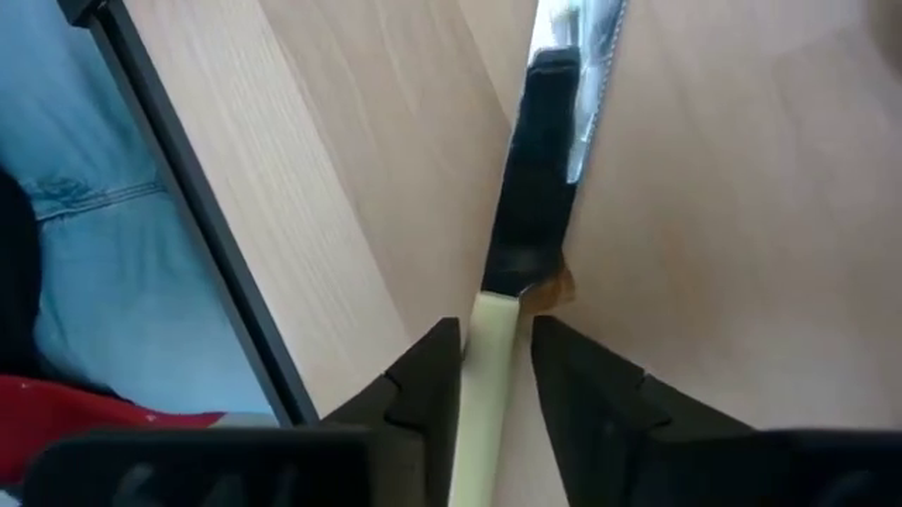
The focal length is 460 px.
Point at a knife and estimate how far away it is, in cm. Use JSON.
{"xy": [565, 42], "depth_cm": 7.7}
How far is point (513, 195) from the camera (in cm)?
8.5
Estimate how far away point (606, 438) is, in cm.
6.7
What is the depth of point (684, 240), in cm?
7.9
